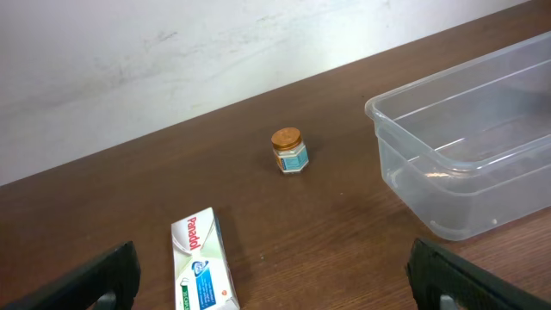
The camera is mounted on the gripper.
farther item, point (83, 192) vs point (445, 158)	Point (83, 192).
farther item, point (346, 257) vs point (469, 154)	Point (469, 154).
farther item, point (485, 33) vs point (368, 225)	Point (485, 33).
depth at point (195, 261)	27.0 cm.
point-to-point distance point (445, 158)–point (469, 154)	15.0 cm.
Euclidean distance point (195, 261) to point (83, 192)	33.5 cm.
Distance (point (485, 33), point (368, 225))	55.9 cm.
